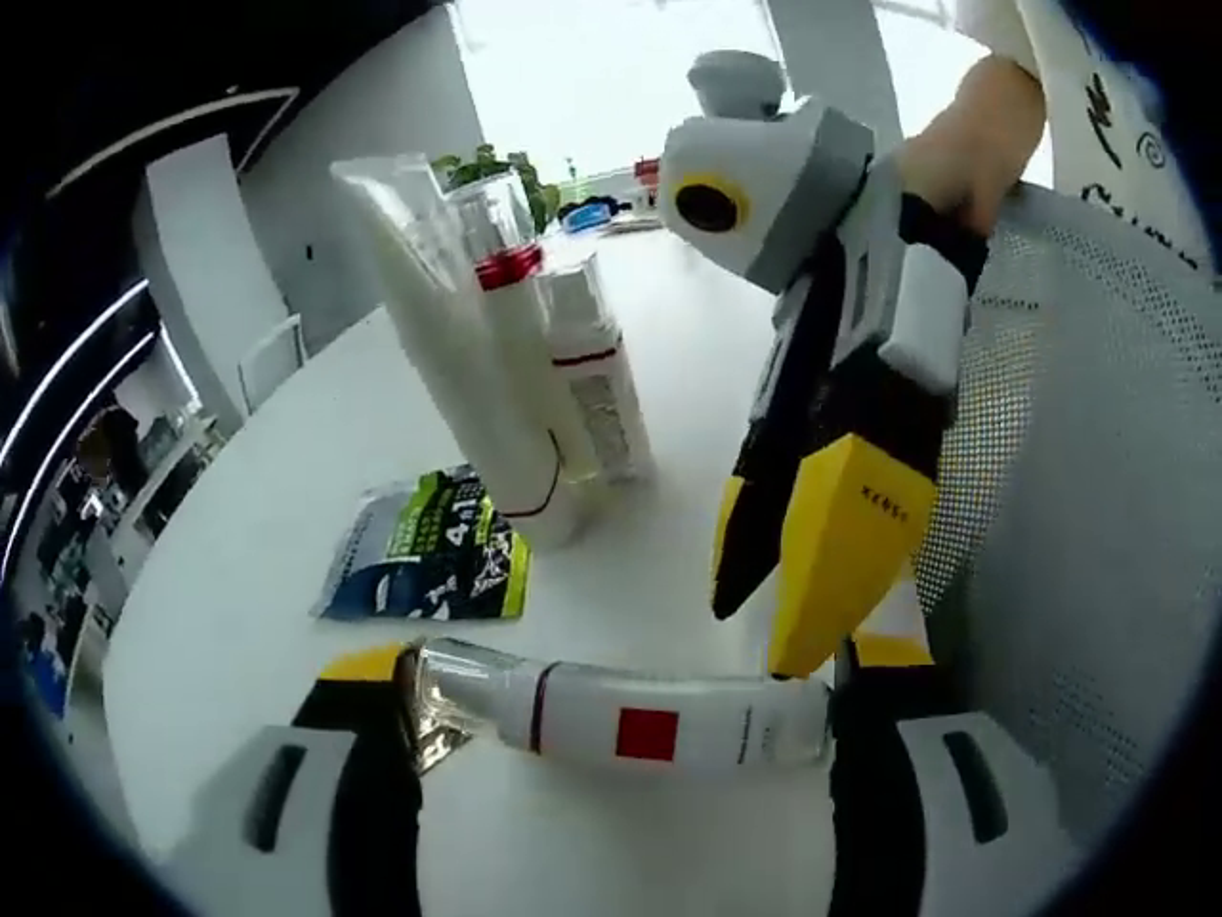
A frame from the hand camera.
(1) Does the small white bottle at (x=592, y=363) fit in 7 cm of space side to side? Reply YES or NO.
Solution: YES.
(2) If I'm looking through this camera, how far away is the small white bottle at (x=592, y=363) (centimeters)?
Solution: 16.3 cm.
